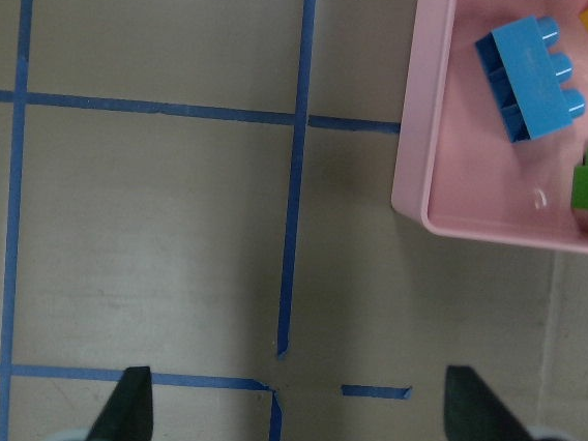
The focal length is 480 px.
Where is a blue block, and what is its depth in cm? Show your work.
Pixel: (525, 75)
Endpoints: (511, 22), (551, 131)
Size in pixels = sqrt((551 - 511)^2 + (131 - 22)^2) = 116 px
Real size ≈ 9.3 cm
Depth = focal length * real size / size in pixels = 480 * 9.3 / 116 = 38.5 cm
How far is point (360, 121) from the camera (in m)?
0.420
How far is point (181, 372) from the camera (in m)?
0.426
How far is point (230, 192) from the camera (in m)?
0.420
